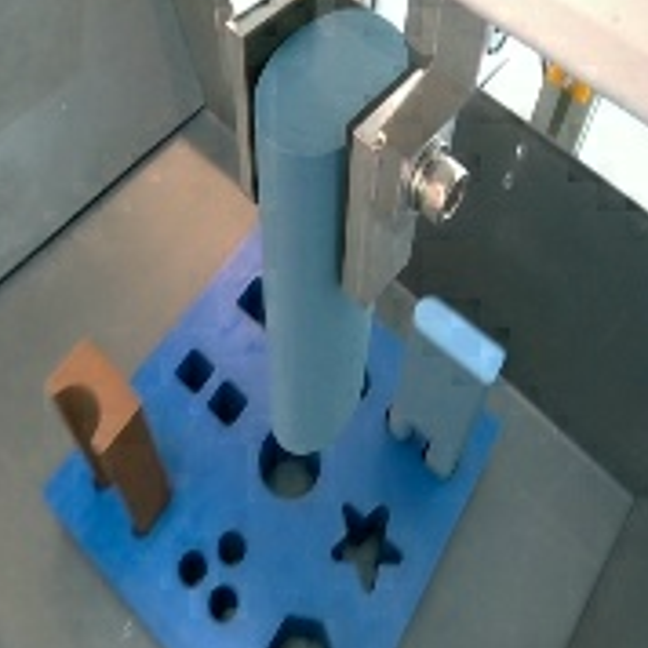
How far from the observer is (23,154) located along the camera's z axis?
505 mm

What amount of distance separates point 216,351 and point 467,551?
21.7cm

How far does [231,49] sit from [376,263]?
49 mm

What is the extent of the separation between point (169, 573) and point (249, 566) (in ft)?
0.17

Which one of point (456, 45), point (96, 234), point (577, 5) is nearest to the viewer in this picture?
point (577, 5)

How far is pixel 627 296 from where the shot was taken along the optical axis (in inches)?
15.66

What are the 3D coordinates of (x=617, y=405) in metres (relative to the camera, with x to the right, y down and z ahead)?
(0.218, 0.046, 0.432)

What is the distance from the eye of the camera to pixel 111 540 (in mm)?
362

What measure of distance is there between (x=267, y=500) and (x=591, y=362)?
0.25 meters

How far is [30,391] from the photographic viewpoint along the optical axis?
1.494 feet

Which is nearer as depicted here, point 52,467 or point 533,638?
point 533,638

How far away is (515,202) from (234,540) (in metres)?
0.27

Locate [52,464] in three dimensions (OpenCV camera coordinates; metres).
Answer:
(-0.212, 0.082, 0.431)

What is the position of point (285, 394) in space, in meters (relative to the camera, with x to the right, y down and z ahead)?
(-0.012, 0.016, 0.172)

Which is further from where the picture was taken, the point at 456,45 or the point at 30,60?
the point at 30,60

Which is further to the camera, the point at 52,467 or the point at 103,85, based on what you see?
the point at 103,85

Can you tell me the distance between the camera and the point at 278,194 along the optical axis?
12.2 centimetres

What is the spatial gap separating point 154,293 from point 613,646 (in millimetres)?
406

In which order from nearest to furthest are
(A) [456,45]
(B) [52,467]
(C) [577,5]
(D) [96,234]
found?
(C) [577,5], (A) [456,45], (B) [52,467], (D) [96,234]

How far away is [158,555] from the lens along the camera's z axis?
359 millimetres

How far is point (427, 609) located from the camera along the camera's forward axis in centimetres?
40.5

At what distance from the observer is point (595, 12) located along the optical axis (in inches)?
2.61

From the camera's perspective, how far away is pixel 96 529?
1.193ft
